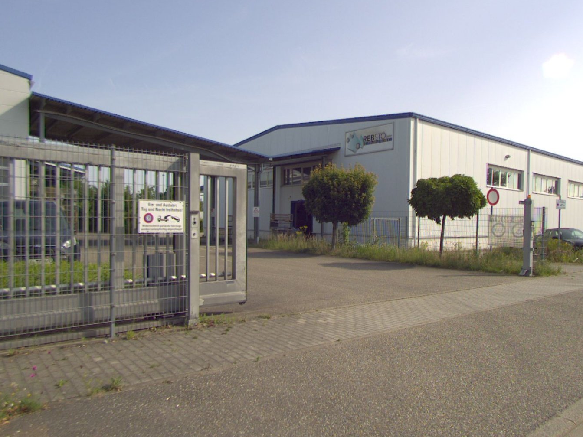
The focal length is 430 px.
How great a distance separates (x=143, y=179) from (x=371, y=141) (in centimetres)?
2301

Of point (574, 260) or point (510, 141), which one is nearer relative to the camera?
point (574, 260)

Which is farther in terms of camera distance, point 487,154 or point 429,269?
point 487,154

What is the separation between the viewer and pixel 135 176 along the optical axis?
5.61m

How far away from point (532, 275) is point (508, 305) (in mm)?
5562

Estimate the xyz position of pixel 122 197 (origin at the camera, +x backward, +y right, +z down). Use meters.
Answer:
(-5.44, -2.11, -0.25)

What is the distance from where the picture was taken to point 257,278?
34.8ft

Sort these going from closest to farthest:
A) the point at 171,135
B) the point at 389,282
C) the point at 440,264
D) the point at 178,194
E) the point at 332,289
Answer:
the point at 178,194 → the point at 332,289 → the point at 389,282 → the point at 440,264 → the point at 171,135

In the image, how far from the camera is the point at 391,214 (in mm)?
25645

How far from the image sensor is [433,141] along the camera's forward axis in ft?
85.1

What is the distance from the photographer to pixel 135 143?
26.4m

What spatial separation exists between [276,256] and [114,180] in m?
12.7

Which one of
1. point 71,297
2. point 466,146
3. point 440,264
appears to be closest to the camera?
point 71,297

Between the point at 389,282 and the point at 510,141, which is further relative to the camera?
the point at 510,141

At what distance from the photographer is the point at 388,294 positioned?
850 cm

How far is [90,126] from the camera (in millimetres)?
20685

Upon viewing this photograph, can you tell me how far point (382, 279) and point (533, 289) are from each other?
3.44m

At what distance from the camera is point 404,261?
16.0m

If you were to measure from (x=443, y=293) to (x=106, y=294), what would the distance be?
649 centimetres

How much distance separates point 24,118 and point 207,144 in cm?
864

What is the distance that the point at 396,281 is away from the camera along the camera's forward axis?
1058 centimetres

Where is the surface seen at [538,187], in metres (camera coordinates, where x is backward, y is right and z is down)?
(-35.62, 20.71, -2.52)

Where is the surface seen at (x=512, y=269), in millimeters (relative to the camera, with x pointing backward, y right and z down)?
(-13543, 7058, 1570)
